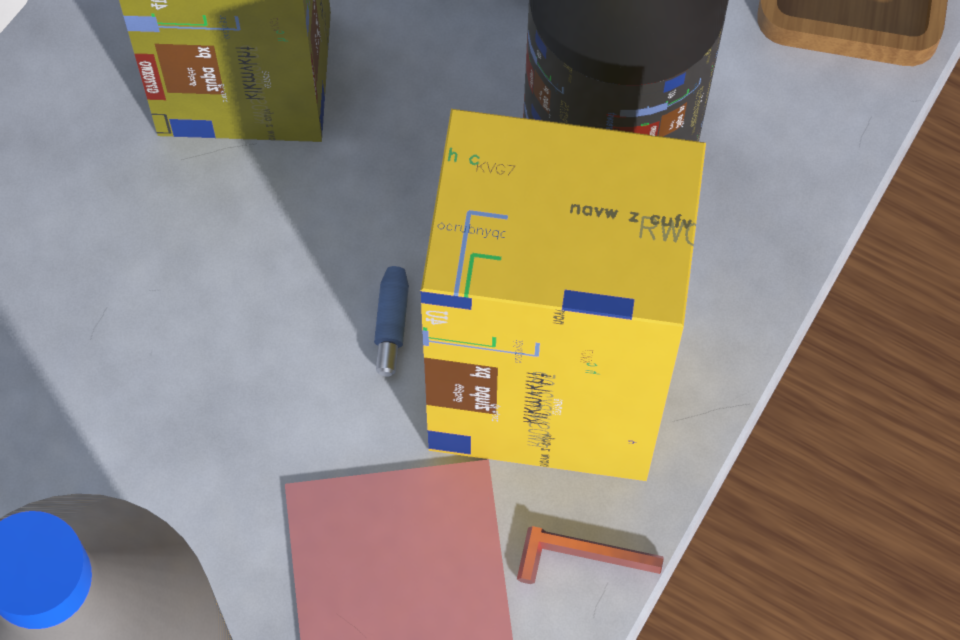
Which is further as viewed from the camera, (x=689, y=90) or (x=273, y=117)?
(x=273, y=117)

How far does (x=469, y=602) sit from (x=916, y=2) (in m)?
0.346

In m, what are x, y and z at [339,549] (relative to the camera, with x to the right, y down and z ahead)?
(-0.058, 0.095, 0.972)

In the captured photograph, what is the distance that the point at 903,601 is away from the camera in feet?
6.057

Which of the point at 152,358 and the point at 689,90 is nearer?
the point at 689,90

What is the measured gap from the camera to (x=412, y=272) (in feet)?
3.345

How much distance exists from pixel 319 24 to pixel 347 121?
57 millimetres

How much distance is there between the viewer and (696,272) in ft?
3.347

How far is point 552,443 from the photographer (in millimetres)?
956

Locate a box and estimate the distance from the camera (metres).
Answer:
(556,291), 0.820 metres

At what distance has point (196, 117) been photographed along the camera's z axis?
1.022 m

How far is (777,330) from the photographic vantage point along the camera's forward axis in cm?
101.0

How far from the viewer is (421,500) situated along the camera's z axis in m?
0.980

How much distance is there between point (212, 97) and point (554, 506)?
228 millimetres

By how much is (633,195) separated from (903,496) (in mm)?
1098

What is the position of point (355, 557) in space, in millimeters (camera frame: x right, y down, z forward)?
(-52, 98, 971)

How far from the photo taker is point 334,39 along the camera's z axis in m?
1.060
